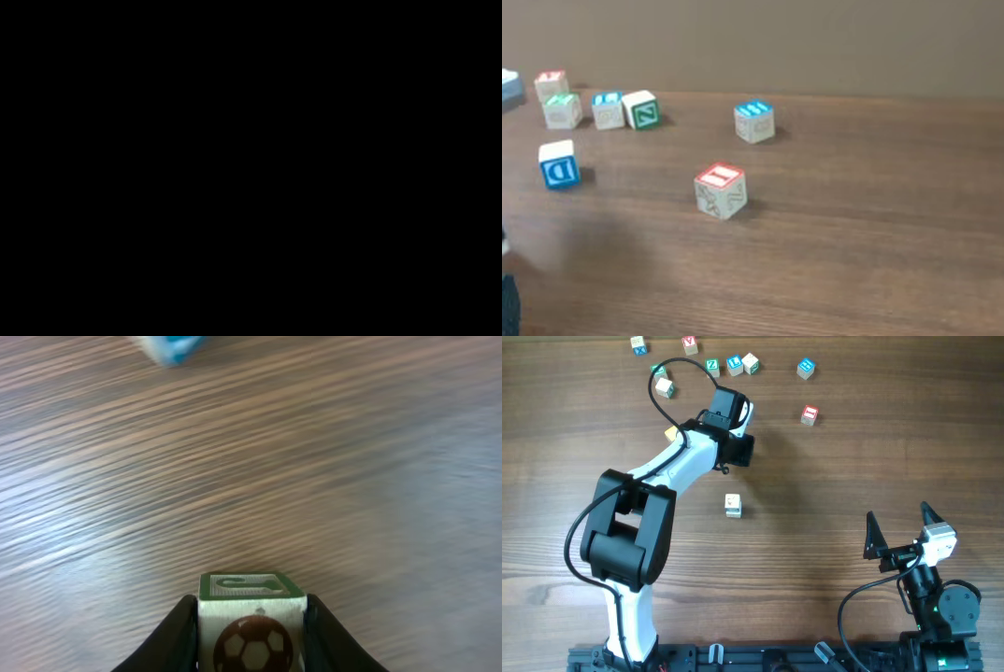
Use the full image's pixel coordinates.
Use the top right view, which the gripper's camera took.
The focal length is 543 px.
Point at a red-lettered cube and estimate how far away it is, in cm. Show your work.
Location: (722, 187)
Endpoints: (717, 164), (726, 219)
Size in the image = sqrt((726 - 717)^2 + (219 - 164)^2) = 56 px
True size ≈ 4.3 cm
Depth = focal length * true size / size in the image = 543 * 4.3 / 56 = 41.7 cm
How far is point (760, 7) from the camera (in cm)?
60.6
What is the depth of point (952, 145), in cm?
50.8
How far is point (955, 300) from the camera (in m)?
0.33
